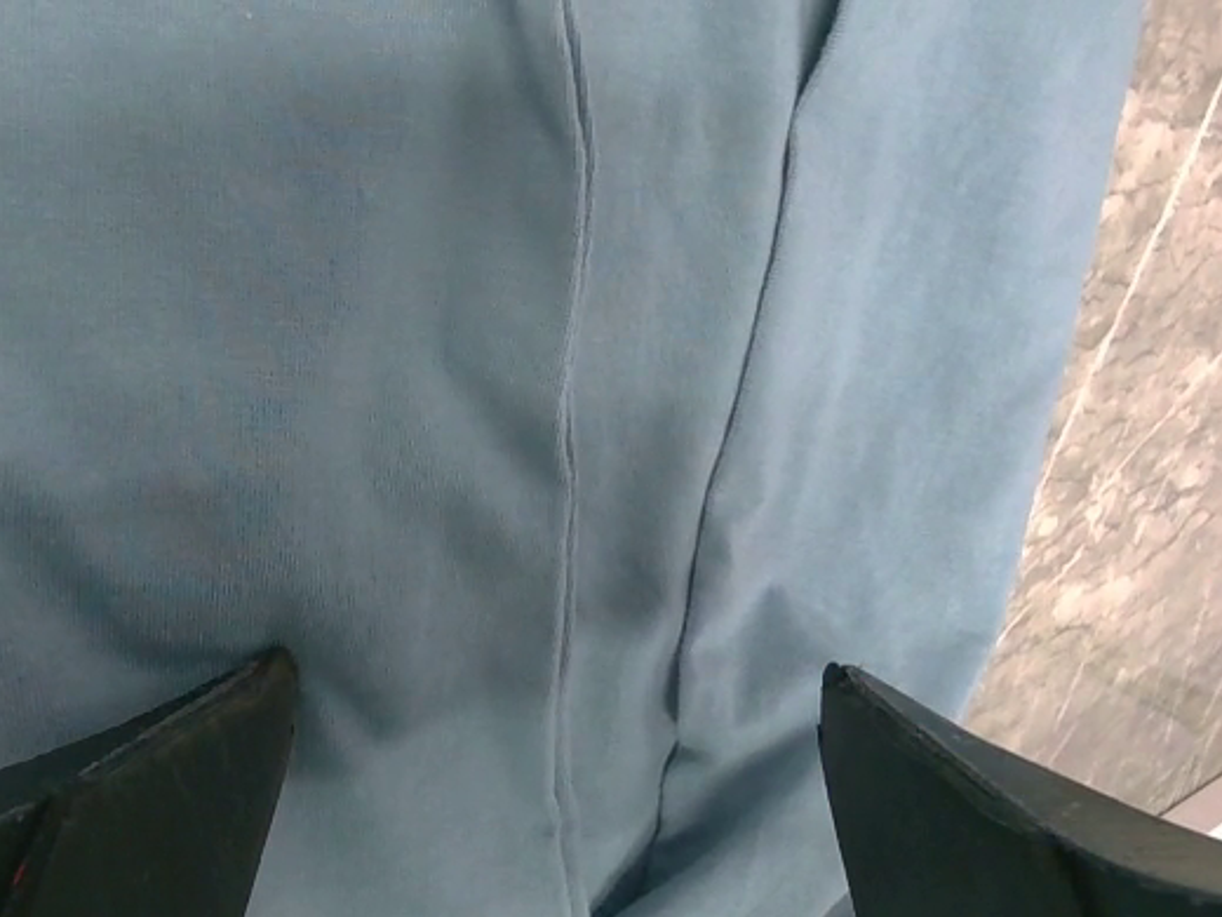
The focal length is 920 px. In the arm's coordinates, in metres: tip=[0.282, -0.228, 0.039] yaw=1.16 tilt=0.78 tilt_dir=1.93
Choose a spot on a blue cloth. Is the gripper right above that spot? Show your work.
Blue cloth: pixel (574, 365)
Going straight down, the gripper lands at: (475, 624)
Gap right in the image: about 0.023 m
Gap up in the image: about 0.045 m
Image right, in the arm's axes = (cos(yaw), sin(yaw)) = (cos(1.16), sin(1.16)) = (0.399, 0.917)
Image up, in the arm's axes = (-sin(yaw), cos(yaw)) = (-0.917, 0.399)
Move = gap right * image right + gap up * image up = 0.023 * (0.399, 0.917) + 0.045 * (-0.917, 0.399) = (-0.032, 0.039) m
New position = tip + move = (0.282, -0.228) + (-0.032, 0.039) = (0.250, -0.189) m
Distance to move = sqrt((-0.032)^2 + 0.039^2) = 0.050 m
Lined up (within 0.02 m)? 0.050 >= 0.02, so no
